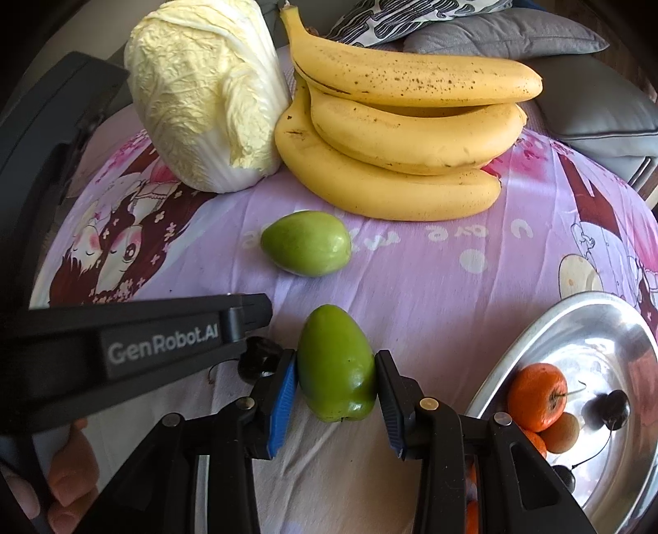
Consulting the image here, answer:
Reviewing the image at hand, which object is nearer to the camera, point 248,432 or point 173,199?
point 248,432

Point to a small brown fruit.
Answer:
(561, 433)

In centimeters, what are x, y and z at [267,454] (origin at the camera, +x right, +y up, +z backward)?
(-2.1, -5.2, -6.5)

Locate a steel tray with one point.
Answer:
(596, 328)

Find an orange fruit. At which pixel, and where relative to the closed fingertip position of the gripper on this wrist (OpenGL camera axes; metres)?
(534, 394), offset (0.095, -0.014, 0.044)

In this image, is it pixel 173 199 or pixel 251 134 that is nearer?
pixel 251 134

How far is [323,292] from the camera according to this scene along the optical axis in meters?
0.149

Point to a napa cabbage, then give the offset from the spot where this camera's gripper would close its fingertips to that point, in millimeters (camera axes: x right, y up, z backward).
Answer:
(205, 95), offset (-70, 141, 37)

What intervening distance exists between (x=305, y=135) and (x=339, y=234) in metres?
0.076

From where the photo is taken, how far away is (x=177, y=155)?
134 millimetres

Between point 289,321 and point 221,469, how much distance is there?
0.101m

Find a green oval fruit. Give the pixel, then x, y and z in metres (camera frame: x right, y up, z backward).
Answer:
(335, 365), at (0.001, -0.030, -0.098)

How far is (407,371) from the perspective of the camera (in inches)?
4.87

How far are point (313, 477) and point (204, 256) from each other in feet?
0.539

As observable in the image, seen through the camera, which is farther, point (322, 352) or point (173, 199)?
point (173, 199)

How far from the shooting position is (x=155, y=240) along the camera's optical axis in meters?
0.191

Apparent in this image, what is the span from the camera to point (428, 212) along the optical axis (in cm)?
15.3

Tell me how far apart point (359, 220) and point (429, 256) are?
0.053m

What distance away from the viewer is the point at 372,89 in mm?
108

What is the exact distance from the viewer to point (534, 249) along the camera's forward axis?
138 mm

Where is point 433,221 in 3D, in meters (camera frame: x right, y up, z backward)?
(0.069, 0.047, -0.161)

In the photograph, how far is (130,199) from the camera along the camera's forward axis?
22.1 centimetres
